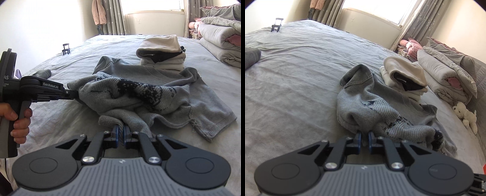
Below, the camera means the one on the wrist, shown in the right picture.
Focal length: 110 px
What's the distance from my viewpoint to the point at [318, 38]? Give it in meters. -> 0.582 m or so.
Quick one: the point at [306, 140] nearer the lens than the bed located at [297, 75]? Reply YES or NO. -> YES.
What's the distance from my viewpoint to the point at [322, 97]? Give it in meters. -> 0.237 m from the camera.
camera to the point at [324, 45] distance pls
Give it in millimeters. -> Maybe 500 mm.
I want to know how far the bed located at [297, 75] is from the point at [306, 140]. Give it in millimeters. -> roughly 187 mm
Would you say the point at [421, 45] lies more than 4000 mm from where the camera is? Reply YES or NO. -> NO.
